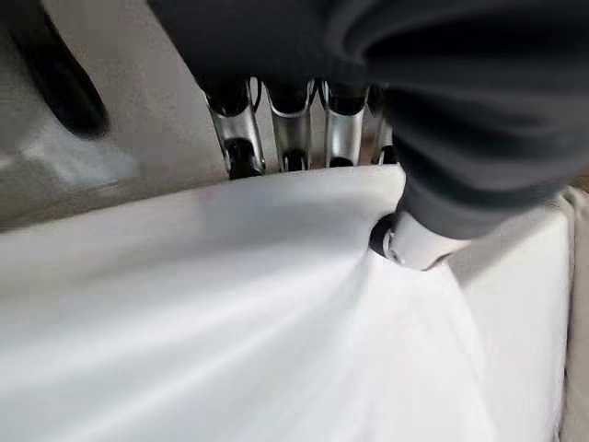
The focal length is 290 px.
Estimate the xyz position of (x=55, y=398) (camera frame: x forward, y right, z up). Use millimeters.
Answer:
(106, -91, -60)

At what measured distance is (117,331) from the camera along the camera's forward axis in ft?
0.379

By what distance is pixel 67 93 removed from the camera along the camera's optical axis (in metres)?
0.462

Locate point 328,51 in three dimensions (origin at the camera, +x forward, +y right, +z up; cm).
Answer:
(6.0, 0.6, 3.8)

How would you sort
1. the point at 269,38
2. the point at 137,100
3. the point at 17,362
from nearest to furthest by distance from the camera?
the point at 269,38 < the point at 17,362 < the point at 137,100

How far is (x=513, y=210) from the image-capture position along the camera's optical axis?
64mm

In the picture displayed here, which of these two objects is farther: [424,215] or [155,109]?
[155,109]

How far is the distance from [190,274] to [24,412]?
0.072 m

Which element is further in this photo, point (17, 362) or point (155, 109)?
point (155, 109)

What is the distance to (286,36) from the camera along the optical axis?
62 mm

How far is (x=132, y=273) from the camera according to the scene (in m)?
0.121

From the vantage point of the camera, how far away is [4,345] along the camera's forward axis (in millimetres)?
101

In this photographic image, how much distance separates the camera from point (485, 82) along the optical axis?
44mm

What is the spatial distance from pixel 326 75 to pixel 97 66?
60.8 centimetres

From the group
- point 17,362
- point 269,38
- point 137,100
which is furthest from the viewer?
point 137,100

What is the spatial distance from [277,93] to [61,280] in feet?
0.372

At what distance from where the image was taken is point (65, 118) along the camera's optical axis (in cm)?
48.6

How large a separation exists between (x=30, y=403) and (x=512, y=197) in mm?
163

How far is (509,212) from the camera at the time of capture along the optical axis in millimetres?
64

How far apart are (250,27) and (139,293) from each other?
0.105 m

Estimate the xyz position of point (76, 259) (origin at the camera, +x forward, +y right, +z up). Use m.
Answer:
(0.118, -0.091, -0.009)

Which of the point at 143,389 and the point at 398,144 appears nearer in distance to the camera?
the point at 398,144

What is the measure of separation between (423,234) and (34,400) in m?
0.148
